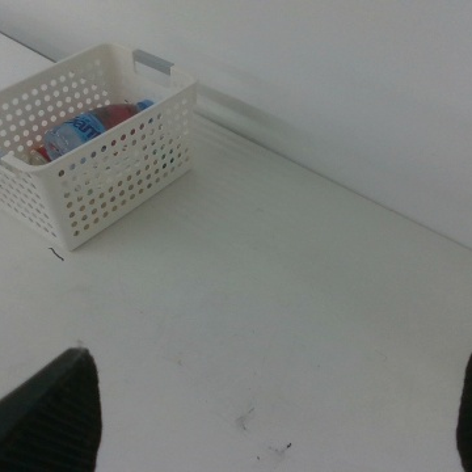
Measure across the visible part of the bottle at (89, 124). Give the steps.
Actual span: about 13.0 cm
Edges: (45, 148), (128, 104)
Span in pixels = sqrt((128 - 45)^2 + (148 - 104)^2) = 94 px
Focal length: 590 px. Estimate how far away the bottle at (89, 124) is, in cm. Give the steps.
Depth = focal length * actual span / span in pixels = 590 * 13.0 / 94 = 81.6 cm
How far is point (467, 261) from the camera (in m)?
0.75
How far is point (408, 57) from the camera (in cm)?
66.5
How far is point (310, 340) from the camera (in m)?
0.66
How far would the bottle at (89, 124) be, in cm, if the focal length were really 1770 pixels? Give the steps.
Depth = focal length * actual span / span in pixels = 1770 * 13.0 / 94 = 244.8 cm
